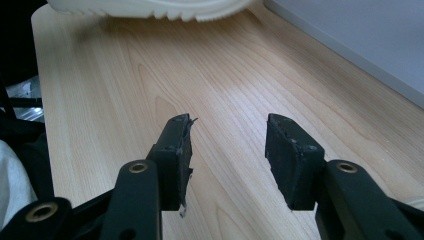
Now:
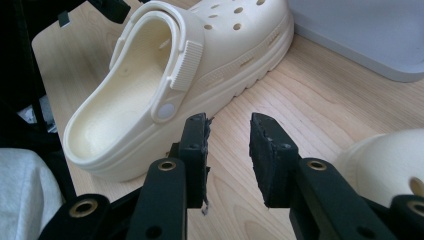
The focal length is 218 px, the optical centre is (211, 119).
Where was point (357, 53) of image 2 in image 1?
[403, 83]
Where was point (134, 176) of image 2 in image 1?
hidden
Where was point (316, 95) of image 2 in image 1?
[347, 126]
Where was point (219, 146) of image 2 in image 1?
[227, 170]
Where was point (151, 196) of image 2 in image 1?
on the gripper
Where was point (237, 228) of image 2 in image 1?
out of view
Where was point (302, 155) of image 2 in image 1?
hidden
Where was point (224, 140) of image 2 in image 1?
[233, 164]
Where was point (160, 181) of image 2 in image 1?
on the gripper
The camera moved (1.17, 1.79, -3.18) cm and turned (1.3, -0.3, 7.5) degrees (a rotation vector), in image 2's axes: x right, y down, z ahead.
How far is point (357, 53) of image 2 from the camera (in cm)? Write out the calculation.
Same point in image 1: (403, 83)
Lens distortion: small
Corrected for the turn = (403, 83) rotated by (-1.3, 0.3, -7.5) degrees = (398, 63)
Disparity in x = 398 - 357 = 41 px
Pixels from centre = 398 - 211 = 187 px
Depth = (focal length * move right - pixels from centre * move ahead) / disparity = (218 * 1.17 - 187 * (-3.18)) / 41 = (255.06 - (-594.66)) / 41 = 849.72 / 41 = 20.7 cm
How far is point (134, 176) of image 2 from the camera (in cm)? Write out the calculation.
Same point in image 1: hidden, so can't triangulate
Estimated depth ~ 21.2 cm
